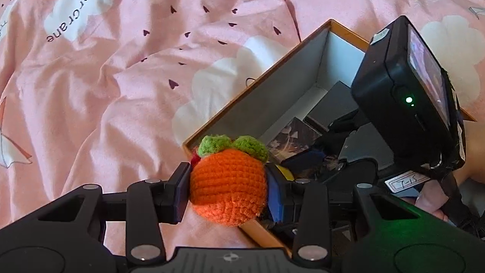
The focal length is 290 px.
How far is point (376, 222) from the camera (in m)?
0.068
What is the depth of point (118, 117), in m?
0.323
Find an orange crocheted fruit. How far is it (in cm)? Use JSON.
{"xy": [228, 181], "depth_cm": 12.6}
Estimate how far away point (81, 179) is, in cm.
27.8
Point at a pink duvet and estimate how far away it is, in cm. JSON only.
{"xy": [75, 68], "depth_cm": 39.1}
